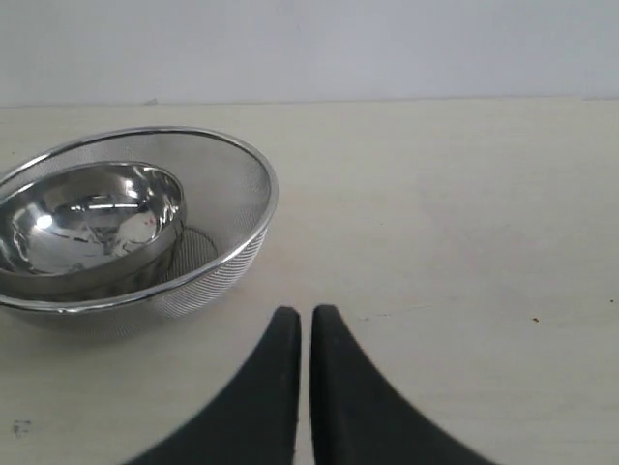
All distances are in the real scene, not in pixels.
Operator: Kindly provide the distance between the spot at (609, 55) and the spot at (302, 200).
Robot: The spot at (302, 200) lies at a distance from the spot at (609, 55) of about 494 millimeters.
Operator: How much distance separates the camera from the spot at (609, 55)?
Robot: Relative to the camera, the spot at (609, 55) sits at a depth of 654 millimeters.
Operator: Tell me the distance between the camera and the spot at (118, 26).
Robot: The range from the camera to the spot at (118, 26) is 611 millimeters.
